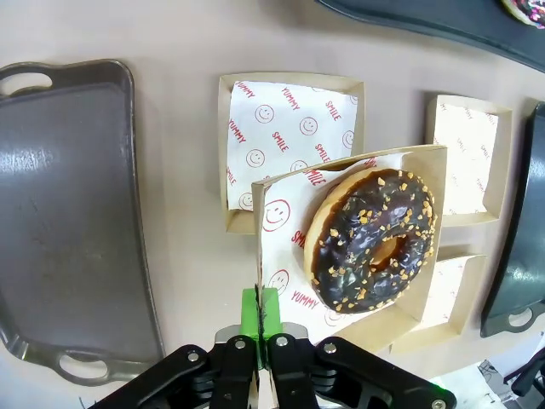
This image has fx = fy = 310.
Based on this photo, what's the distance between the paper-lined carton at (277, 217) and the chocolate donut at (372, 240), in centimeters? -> Roughly 5.2 centimeters.
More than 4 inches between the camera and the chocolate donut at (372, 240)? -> yes
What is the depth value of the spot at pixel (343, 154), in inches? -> Somewhere near 11.9 inches.
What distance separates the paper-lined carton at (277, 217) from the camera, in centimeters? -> About 15.0 centimeters from the camera.
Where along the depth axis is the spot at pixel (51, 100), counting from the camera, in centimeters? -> Roughly 25.2 centimeters from the viewpoint.
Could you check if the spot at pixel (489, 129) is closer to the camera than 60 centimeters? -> yes
